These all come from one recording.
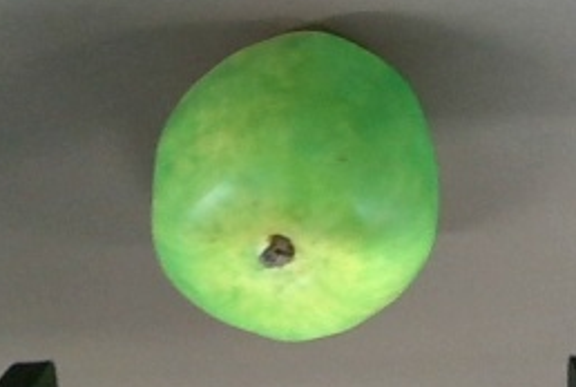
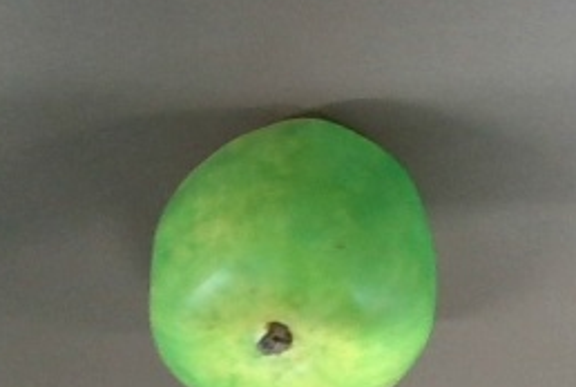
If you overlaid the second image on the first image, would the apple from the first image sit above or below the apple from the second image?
above
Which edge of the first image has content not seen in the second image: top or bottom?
bottom
